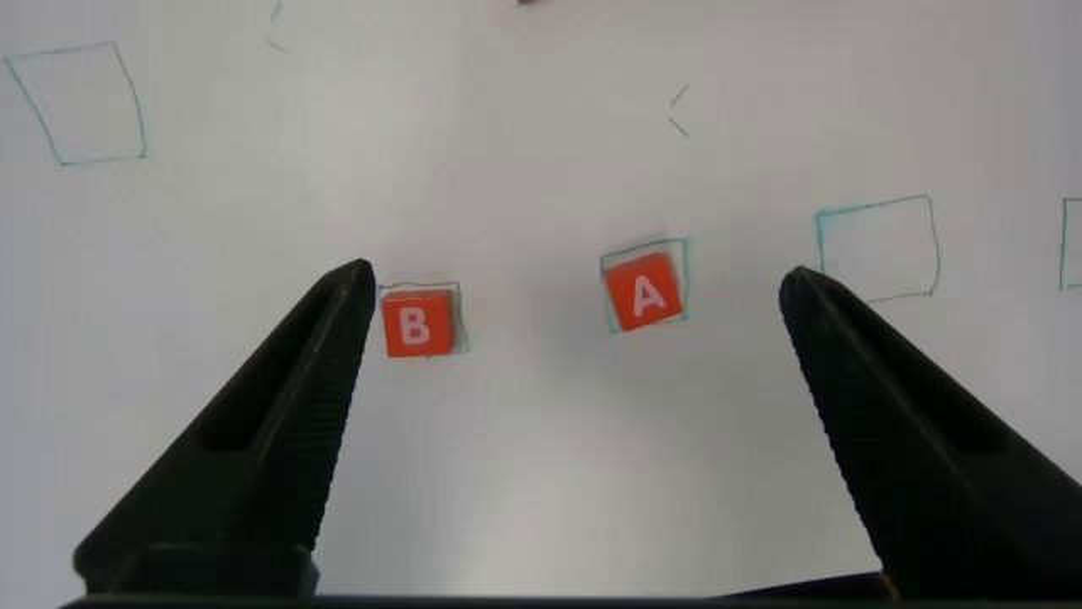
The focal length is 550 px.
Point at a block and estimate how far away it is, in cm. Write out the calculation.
Position in the image: (639, 279)
Endpoints: (611, 302), (675, 280)
Apparent size = √((675 - 611)² + (302 - 280)²) = 68 px
True size ≈ 3.1 cm
Depth = focal length · true size / apparent size = 550 · 3.1 / 68 = 25.1 cm
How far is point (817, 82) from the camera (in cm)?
24.9
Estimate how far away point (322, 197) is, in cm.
25.6
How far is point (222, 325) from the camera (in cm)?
26.8
